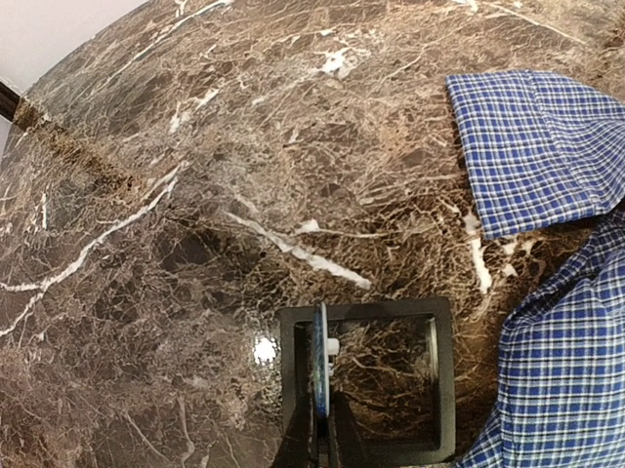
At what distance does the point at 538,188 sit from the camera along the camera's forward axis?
0.417 ft

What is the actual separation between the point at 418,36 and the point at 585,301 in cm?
18.7

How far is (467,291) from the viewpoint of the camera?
139 mm

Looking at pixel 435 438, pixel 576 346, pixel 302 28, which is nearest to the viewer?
pixel 576 346

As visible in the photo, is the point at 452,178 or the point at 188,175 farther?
the point at 188,175

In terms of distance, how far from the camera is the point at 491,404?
0.393 ft

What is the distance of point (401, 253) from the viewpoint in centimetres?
15.1

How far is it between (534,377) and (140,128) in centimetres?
27.7

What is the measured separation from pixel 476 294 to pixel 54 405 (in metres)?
0.277

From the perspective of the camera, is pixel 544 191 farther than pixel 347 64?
No

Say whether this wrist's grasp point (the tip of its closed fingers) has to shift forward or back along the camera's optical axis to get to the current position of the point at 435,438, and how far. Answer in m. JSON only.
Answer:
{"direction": "forward", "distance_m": 0.019}

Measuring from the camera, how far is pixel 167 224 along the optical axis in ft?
0.614

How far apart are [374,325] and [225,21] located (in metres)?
0.262

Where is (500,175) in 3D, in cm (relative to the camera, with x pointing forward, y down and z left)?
(14.0, -2.7, -9.2)

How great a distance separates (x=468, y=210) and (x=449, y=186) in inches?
0.59

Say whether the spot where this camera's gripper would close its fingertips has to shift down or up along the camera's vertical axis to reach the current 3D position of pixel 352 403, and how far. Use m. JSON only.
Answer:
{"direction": "down", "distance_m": 0.022}

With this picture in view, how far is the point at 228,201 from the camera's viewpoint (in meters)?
0.182

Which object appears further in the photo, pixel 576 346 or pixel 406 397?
pixel 406 397

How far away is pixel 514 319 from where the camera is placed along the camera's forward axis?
12.3 cm

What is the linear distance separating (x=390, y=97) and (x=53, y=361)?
0.287 meters

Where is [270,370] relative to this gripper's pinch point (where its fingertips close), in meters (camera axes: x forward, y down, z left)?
(0.056, 0.011, 0.020)

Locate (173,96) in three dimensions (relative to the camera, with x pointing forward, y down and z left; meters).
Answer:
(0.224, -0.103, 0.101)

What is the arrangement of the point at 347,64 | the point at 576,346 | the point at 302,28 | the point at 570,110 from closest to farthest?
the point at 576,346 < the point at 570,110 < the point at 347,64 < the point at 302,28

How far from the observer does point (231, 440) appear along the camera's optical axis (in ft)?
0.461

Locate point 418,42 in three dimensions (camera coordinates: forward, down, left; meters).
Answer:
(0.188, -0.125, -0.073)

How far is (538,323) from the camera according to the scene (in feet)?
0.342

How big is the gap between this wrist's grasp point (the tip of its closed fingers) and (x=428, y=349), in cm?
6.7
